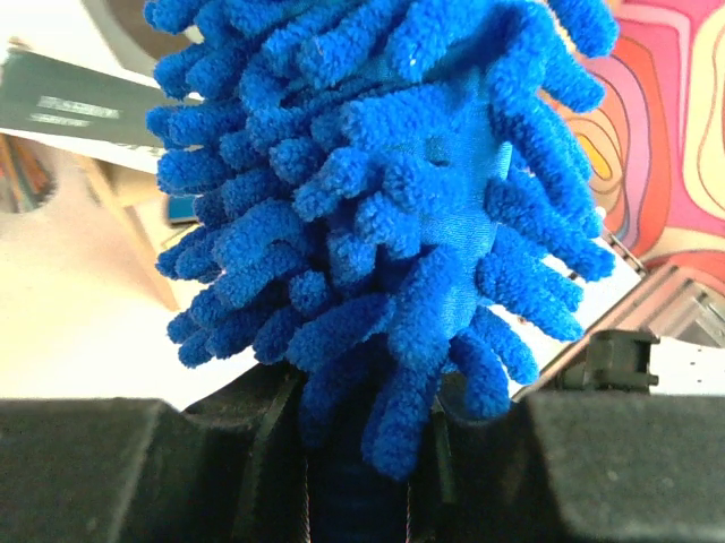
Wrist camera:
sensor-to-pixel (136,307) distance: 56.9 cm
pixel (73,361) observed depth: 53.0 cm
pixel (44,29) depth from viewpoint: 16.7 cm
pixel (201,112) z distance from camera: 8.8 cm
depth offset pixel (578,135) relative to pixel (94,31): 56.6 cm
